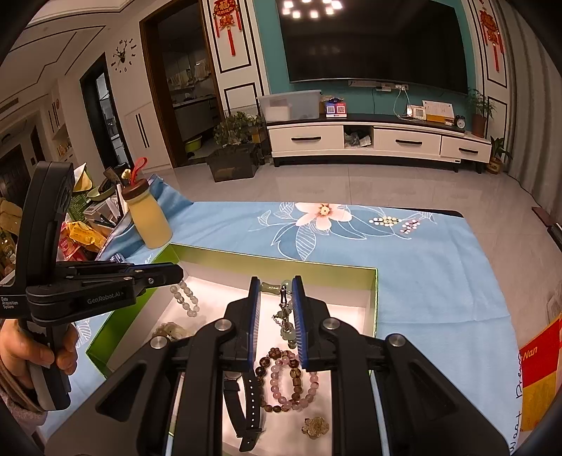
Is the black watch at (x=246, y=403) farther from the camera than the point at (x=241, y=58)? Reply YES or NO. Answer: NO
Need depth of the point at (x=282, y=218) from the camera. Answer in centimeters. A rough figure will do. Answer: 42 cm
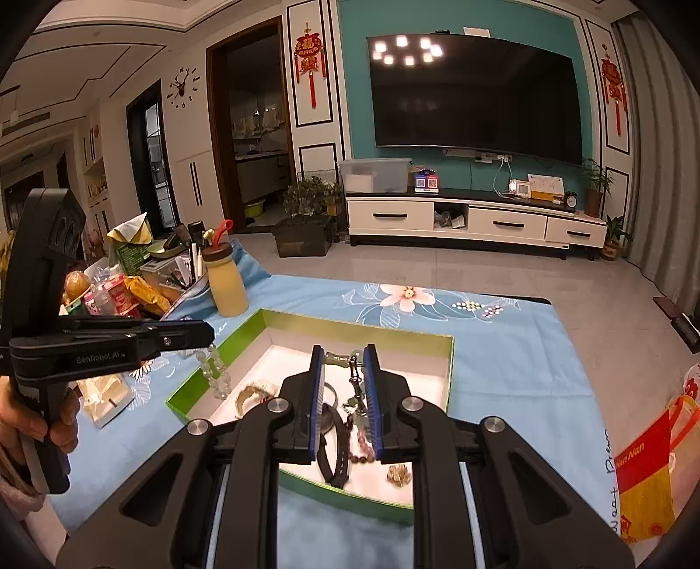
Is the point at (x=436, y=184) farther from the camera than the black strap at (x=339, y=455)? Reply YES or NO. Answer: YES
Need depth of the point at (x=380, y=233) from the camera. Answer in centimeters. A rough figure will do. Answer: 188 cm
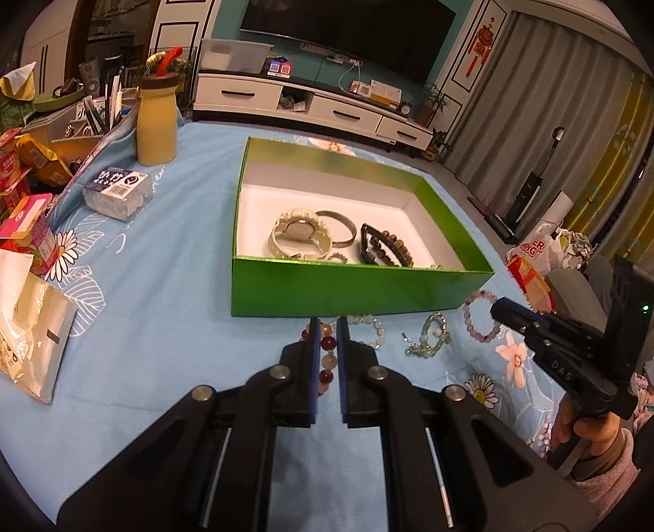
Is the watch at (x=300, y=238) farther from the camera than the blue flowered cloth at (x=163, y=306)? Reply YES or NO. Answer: YES
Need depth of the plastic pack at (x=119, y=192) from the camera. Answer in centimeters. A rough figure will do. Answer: 20 cm
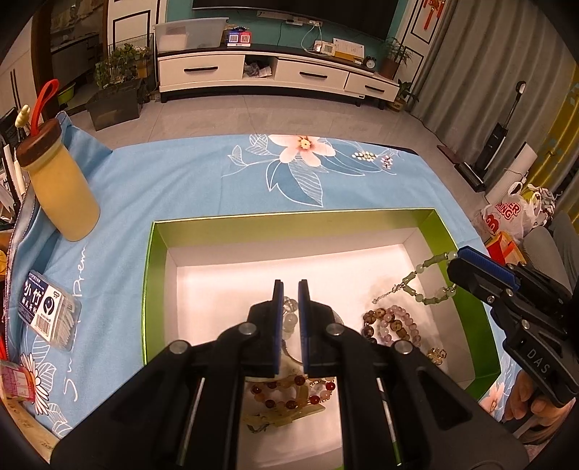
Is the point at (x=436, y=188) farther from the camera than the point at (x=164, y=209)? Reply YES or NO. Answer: YES
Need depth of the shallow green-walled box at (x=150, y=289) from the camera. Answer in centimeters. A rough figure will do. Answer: 12 cm
